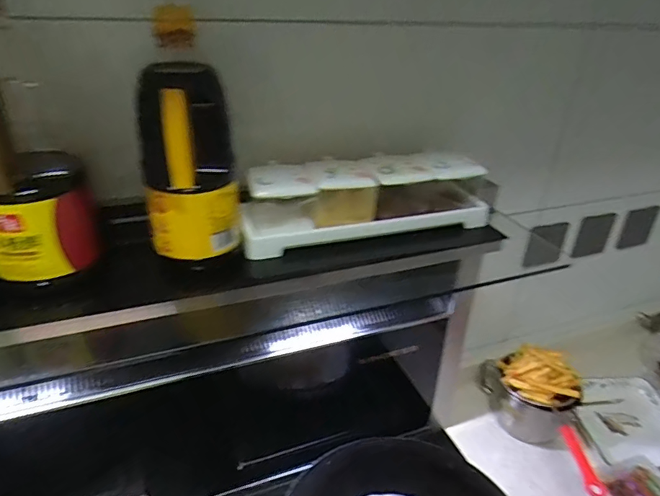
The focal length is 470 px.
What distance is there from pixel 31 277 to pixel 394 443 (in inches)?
19.92

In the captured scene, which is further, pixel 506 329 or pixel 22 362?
pixel 506 329

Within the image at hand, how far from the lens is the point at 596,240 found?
37.34 inches

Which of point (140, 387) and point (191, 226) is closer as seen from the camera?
point (191, 226)

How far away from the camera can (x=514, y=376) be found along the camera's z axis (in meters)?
0.82

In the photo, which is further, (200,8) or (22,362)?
(200,8)

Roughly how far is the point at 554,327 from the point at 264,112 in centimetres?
77.6

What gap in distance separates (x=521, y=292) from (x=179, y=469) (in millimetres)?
737

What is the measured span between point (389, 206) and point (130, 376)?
387 millimetres

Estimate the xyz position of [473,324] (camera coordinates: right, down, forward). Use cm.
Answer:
(32.3, 17.3, 106.6)

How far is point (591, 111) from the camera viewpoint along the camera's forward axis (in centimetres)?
75.5

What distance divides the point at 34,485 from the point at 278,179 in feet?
2.00

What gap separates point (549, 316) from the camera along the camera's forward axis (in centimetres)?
101.5

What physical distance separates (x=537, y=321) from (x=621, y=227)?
0.25 meters

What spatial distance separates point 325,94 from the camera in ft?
1.99

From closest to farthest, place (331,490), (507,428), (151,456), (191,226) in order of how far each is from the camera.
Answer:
(191,226) < (331,490) < (151,456) < (507,428)

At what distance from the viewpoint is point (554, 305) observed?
1019 millimetres

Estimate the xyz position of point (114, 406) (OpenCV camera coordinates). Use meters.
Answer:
(-0.344, 0.254, 0.756)

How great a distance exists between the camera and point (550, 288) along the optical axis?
99.3 cm

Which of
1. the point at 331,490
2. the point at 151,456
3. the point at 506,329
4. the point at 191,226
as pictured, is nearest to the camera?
the point at 191,226

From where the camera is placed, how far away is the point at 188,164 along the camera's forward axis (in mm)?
436

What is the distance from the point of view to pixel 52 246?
43.0 centimetres

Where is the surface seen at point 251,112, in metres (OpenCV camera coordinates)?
(-0.101, -0.174, 0.611)
